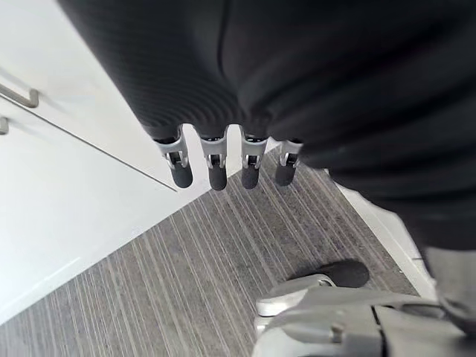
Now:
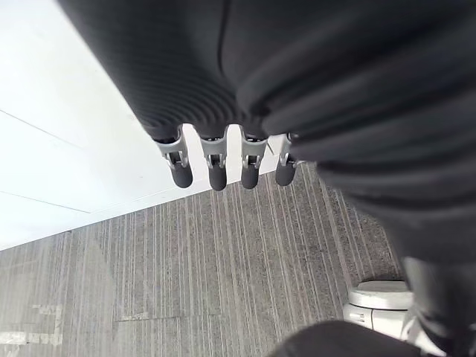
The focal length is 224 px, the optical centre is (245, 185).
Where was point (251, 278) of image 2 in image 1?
[193, 318]
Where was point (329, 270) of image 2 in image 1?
[259, 283]
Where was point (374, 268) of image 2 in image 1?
[294, 268]
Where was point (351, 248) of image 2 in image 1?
[271, 256]
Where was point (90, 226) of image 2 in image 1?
[13, 322]
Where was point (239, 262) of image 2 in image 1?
[178, 306]
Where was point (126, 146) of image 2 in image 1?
[6, 233]
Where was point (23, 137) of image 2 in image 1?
out of view
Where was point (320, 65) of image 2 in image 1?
on the gripper
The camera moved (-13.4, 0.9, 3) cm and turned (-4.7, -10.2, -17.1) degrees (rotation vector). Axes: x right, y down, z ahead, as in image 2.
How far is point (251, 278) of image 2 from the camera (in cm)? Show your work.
Match in image 1: (193, 318)
Lens distortion: small
Without the rotation = (193, 318) rotated by (4.7, 10.2, 17.1) degrees = (203, 277)
Disparity in x = 203 - 251 = -48 px
Pixels from centre = 203 - 245 = -42 px
Depth = (focal length * move right - pixels from centre * move ahead) / disparity = (224 * (-13.4) - (-42) * 3) / (-48) = (-3001.6 - (-126)) / (-48) = -2875.6 / (-48) = 59.9 cm
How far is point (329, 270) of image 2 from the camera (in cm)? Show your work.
Match in image 1: (259, 283)
Lens distortion: small
Without the rotation = (259, 283) rotated by (4.7, 10.2, 17.1) degrees = (272, 269)
Disparity in x = 272 - 329 = -57 px
Pixels from centre = 272 - 245 = 27 px
Depth = (focal length * move right - pixels from centre * move ahead) / disparity = (224 * (-13.4) - 27 * 3) / (-57) = (-3001.6 - 81) / (-57) = -3082.6 / (-57) = 54.1 cm
